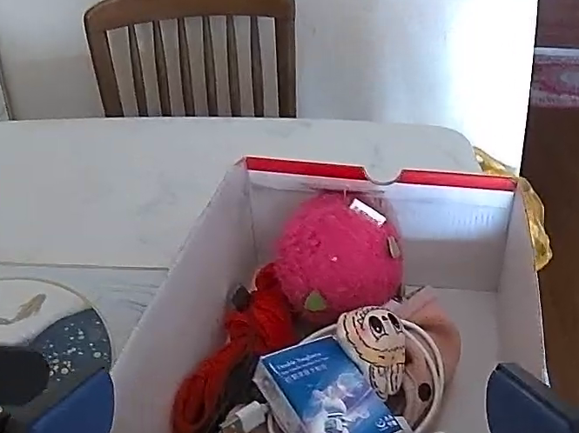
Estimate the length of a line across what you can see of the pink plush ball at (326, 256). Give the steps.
Real span: about 8.6 cm
Edges: (273, 273), (398, 234)
Apparent span = sqrt((398 - 273)^2 + (273 - 234)^2) = 131 px
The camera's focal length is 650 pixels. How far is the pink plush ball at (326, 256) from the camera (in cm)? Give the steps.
Distance = focal length * real span / apparent span = 650 * 8.6 / 131 = 42.7 cm
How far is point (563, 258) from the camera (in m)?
1.643
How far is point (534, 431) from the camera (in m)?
0.108
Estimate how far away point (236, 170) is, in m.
0.473
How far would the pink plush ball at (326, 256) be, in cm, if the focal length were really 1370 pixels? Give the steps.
Distance = focal length * real span / apparent span = 1370 * 8.6 / 131 = 89.9 cm
